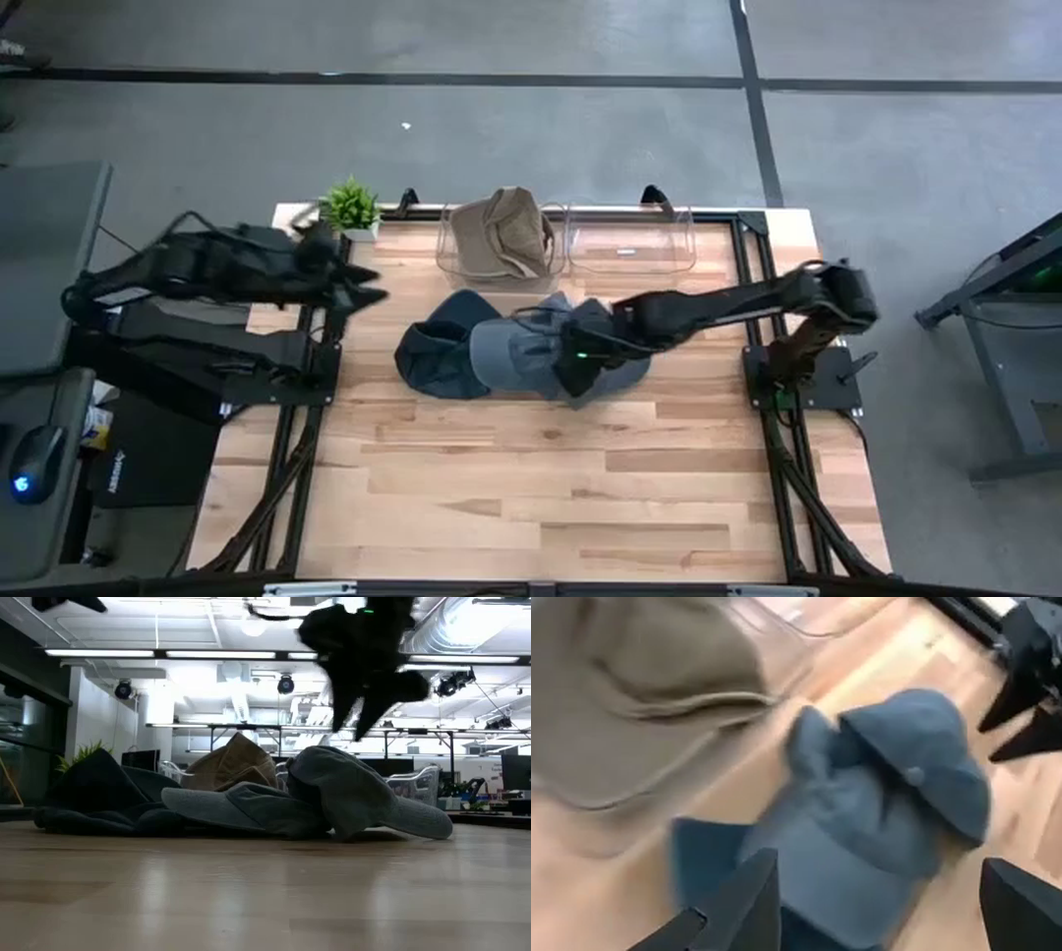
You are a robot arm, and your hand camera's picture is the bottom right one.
- Is the hats near (883, 809) less than 20 centimetres from the gripper's fingertips? Return a boolean.
- False
